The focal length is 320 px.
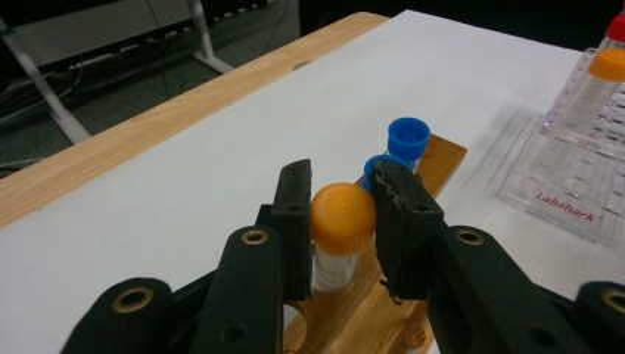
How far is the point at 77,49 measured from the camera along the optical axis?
1331mm

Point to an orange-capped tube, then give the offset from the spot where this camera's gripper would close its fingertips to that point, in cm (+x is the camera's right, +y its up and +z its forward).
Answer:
[342, 221], offset (-0.1, -0.5, -2.7)

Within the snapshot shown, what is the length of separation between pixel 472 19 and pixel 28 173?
1.091m

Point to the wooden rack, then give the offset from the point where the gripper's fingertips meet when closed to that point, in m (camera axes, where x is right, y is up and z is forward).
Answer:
[369, 310], offset (0.023, -0.069, 0.071)

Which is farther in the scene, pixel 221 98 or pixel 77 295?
pixel 221 98

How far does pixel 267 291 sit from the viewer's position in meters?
0.055

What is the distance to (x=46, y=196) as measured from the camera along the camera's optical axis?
0.295 metres

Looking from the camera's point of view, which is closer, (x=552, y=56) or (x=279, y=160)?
(x=279, y=160)

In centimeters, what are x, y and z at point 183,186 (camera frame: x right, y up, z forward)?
(-11.1, -0.8, 27.5)

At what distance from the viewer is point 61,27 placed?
1256 millimetres

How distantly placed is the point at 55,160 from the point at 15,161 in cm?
126.1

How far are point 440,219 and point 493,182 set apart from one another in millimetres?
239

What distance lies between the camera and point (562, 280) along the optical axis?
21.1cm

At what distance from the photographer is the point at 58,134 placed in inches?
52.86

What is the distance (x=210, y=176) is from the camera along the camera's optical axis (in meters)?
0.285

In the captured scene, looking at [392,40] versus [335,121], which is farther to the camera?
[392,40]

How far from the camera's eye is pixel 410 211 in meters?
0.073

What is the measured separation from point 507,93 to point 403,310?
1.029 feet

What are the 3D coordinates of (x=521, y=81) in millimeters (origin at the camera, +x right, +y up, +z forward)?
(257, 118, 391)
